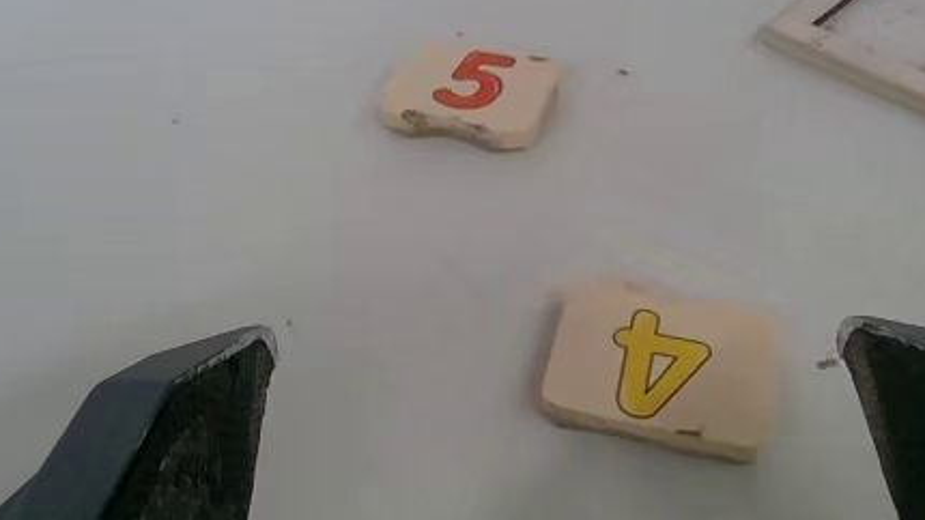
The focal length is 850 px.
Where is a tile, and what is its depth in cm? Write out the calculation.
Pixel: (676, 372)
Edges: (551, 350), (775, 390)
Span in the image = √((775 - 551)² + (390 - 350)²) = 228 px
True span ≈ 3.6 cm
Depth = focal length × true span / span in the image = 850 × 3.6 / 228 = 13.4 cm
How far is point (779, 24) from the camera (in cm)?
19.9
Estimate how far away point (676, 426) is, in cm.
12.6
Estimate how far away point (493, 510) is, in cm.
12.4
